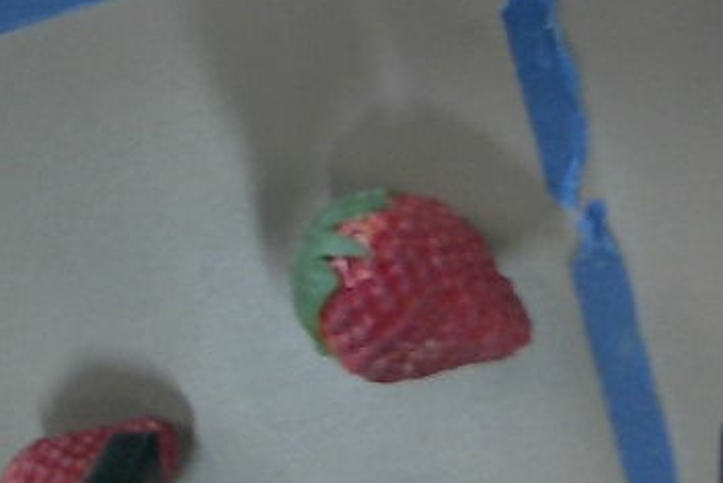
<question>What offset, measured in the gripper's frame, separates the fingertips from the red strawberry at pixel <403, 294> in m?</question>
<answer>Your fingertips get to the red strawberry at pixel <403, 294> if you move the hand 0.006m to the left, 0.030m up and 0.009m back.</answer>
